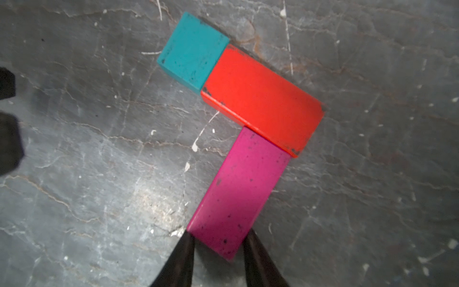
Estimate the actual length of the magenta block at [240, 189]. Round it.
Answer:
approximately 6 centimeters
How much jaw opening does the magenta block at [240, 189] require? Round it.
Answer:
approximately 3 centimeters
How far away from the viewer does the red block at [263, 99] sit? Round it.
Answer:
approximately 8 centimeters
Estimate the camera's range to the teal square. Round it.
Answer:
approximately 8 centimeters
